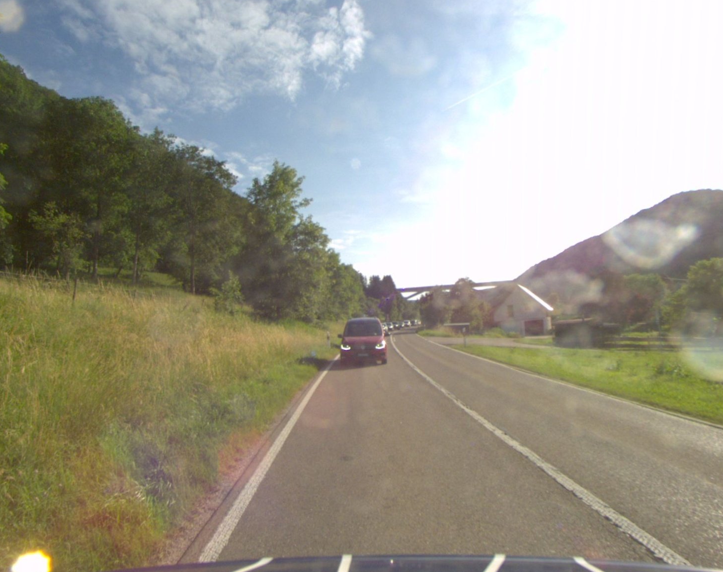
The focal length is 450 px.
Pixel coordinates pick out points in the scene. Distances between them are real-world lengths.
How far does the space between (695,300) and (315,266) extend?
43528 mm

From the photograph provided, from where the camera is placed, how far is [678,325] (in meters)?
53.2

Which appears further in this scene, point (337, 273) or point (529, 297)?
point (529, 297)

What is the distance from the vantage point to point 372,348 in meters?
16.5

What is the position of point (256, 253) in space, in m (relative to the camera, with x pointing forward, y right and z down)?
(35.55, -8.25, -2.44)

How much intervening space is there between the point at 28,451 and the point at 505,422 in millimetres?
6428

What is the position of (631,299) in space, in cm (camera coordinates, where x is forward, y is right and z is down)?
(6890, 4024, 221)

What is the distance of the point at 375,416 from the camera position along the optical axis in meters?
7.89

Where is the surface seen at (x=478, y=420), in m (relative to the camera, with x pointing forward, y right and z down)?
(7.32, 1.91, 2.22)

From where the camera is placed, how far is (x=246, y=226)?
118 ft

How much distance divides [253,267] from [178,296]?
14166 mm

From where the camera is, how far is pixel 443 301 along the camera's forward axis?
6131 centimetres

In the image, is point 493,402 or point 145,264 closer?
point 493,402

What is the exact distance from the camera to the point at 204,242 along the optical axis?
2120 inches

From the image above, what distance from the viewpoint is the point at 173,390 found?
8266 millimetres

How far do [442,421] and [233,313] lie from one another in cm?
2234

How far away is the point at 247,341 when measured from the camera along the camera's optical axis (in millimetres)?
18299

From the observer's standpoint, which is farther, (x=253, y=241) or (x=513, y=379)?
(x=253, y=241)

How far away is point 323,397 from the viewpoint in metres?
10.1

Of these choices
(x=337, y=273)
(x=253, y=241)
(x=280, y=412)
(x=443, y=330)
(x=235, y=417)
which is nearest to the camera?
(x=235, y=417)

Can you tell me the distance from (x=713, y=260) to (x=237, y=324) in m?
53.1

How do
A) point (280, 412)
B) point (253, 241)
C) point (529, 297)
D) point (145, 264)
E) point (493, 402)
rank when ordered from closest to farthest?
point (280, 412)
point (493, 402)
point (253, 241)
point (145, 264)
point (529, 297)

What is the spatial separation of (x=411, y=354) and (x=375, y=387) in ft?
34.7
